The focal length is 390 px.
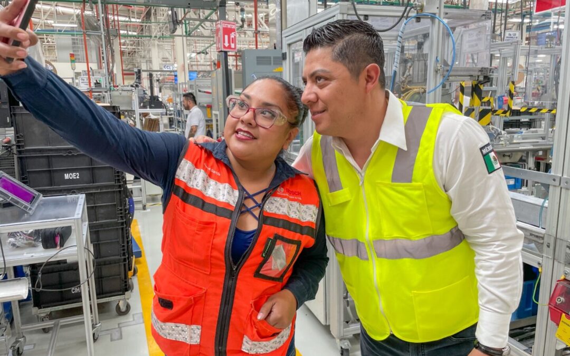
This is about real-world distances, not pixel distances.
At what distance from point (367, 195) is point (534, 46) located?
590 cm

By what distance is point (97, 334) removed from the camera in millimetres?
2938

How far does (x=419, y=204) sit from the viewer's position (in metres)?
1.12

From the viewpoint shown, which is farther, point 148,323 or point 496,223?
point 148,323

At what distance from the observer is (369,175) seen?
3.88 ft

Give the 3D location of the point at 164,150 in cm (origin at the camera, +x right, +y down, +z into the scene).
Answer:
(-36, -8, 114)

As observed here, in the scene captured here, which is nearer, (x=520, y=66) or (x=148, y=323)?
(x=148, y=323)

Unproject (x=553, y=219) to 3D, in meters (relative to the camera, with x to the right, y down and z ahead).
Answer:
(1.22, 0.19, 1.75)

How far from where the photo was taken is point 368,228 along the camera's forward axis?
1.19 m

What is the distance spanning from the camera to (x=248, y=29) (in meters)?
11.8

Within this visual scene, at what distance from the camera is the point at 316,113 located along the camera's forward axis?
3.89 ft

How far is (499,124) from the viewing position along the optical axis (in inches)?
194

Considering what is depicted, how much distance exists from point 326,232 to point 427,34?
1834 millimetres

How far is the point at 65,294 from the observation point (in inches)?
120

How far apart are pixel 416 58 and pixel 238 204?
208 centimetres

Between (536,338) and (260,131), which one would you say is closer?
(260,131)

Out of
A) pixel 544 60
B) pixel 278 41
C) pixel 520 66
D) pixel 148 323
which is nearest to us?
pixel 148 323

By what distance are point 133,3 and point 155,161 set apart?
603 centimetres

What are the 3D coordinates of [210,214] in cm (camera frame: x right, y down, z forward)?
(-21, 10, 111)

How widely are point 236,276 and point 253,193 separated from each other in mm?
257

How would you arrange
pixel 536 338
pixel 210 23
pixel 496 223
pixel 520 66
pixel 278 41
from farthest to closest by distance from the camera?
pixel 210 23 > pixel 520 66 > pixel 278 41 > pixel 536 338 > pixel 496 223

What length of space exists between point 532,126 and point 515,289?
6.43m

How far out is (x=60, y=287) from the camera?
302cm
